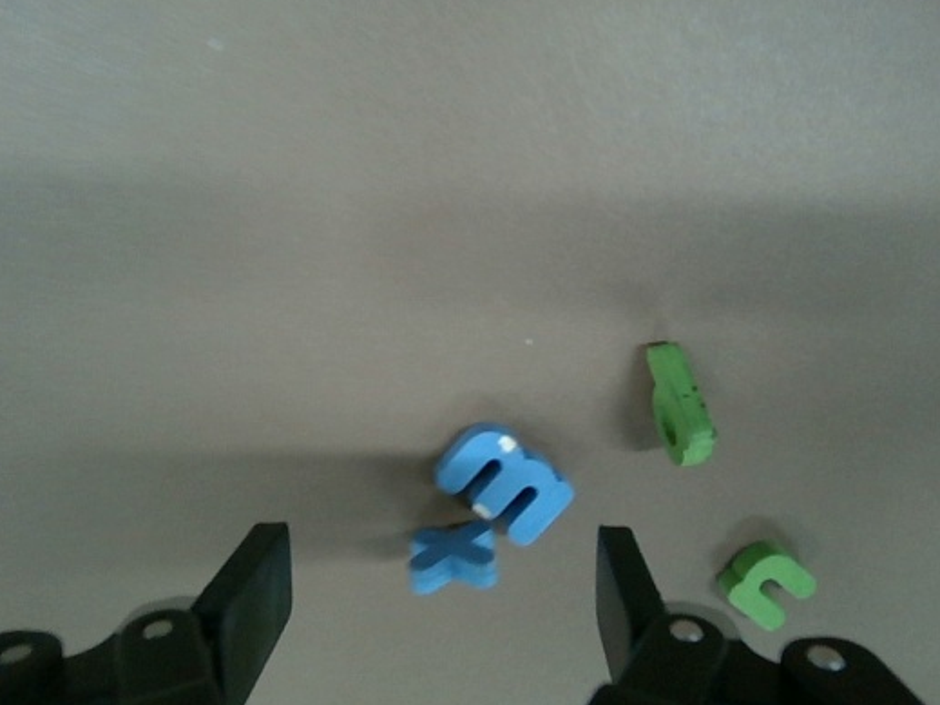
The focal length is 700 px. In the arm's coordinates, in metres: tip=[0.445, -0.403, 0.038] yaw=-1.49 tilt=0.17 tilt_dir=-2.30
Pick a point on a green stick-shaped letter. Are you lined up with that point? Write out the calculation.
Green stick-shaped letter: pixel (678, 403)
Going straight down, the gripper lands at: (432, 492)
Error right in the image ≈ 0.066 m
Error up in the image ≈ 0.031 m
Image right, in the arm's axes = (cos(yaw), sin(yaw)) = (cos(-1.49), sin(-1.49)) = (0.081, -0.997)
Image up, in the arm's axes = (-sin(yaw), cos(yaw)) = (0.997, 0.081)
Move = error right × image right + error up × image up = 0.066 × (0.081, -0.997) + 0.031 × (0.997, 0.081) = (0.036, -0.063) m
Target = tip + move = (0.445, -0.403) + (0.036, -0.063) = (0.481, -0.466) m
Length of the move = √(0.036² + (-0.063)²) = 0.073 m
Lined up (within 0.02 m)? 0.073 ≥ 0.02, so no
